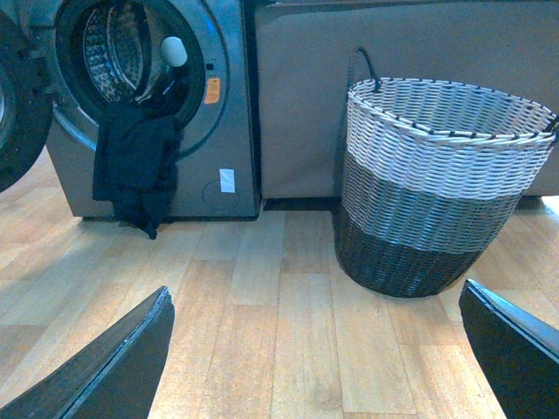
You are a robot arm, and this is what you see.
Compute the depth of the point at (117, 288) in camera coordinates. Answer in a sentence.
The z-distance from the camera to the point at (117, 288) is 90 centimeters.
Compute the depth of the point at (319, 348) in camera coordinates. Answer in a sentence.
The z-distance from the camera to the point at (319, 348) is 74 centimeters.
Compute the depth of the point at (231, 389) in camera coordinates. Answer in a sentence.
The z-distance from the camera to the point at (231, 389) is 65 centimeters.
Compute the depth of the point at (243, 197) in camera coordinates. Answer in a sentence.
The z-distance from the camera to the point at (243, 197) is 108 centimeters.
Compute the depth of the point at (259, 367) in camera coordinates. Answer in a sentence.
The z-distance from the camera to the point at (259, 367) is 70 centimeters.
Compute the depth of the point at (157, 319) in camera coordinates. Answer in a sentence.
The z-distance from the camera to the point at (157, 319) is 9 centimeters.
